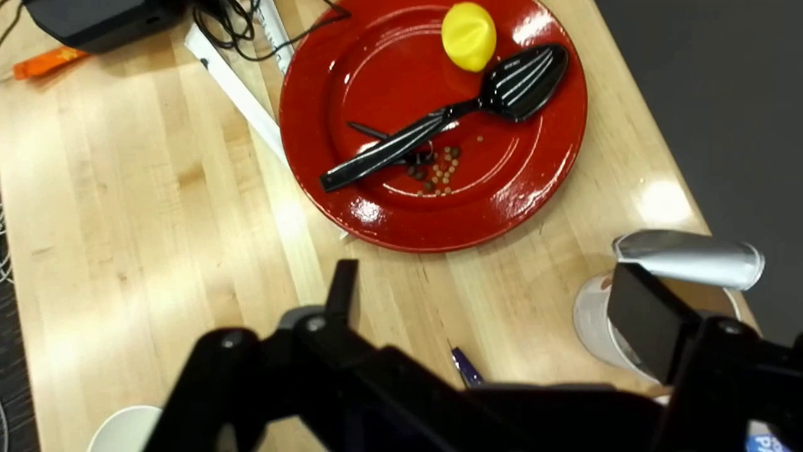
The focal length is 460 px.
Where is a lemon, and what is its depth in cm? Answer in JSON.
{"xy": [468, 37], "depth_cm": 39.2}
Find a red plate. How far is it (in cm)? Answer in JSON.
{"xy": [432, 236], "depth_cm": 38.3}
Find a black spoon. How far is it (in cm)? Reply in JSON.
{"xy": [438, 120], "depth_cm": 38.9}
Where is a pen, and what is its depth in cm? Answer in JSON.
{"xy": [465, 366], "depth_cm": 37.0}
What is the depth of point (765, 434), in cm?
33.1
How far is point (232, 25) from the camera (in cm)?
46.1
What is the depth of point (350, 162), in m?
0.399
